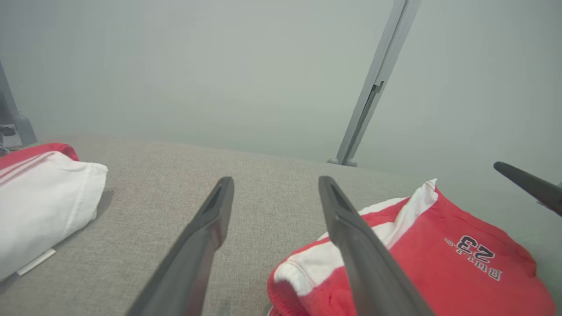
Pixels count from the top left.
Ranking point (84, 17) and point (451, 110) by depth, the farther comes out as point (451, 110).
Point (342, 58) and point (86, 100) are 717 millimetres apart.
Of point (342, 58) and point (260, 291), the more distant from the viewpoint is point (342, 58).
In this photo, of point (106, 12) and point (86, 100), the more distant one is point (86, 100).
